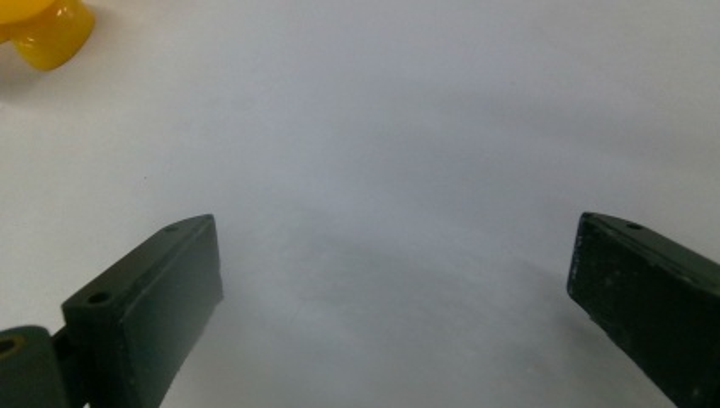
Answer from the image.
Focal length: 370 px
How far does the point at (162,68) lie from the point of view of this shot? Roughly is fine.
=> about 19 centimeters
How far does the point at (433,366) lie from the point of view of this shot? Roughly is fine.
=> about 11 centimeters
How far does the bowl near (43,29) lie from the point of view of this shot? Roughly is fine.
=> about 19 centimeters
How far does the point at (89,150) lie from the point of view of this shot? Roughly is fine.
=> about 17 centimeters
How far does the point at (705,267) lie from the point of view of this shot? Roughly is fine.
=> about 7 centimeters
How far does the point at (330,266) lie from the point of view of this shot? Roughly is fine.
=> about 12 centimeters
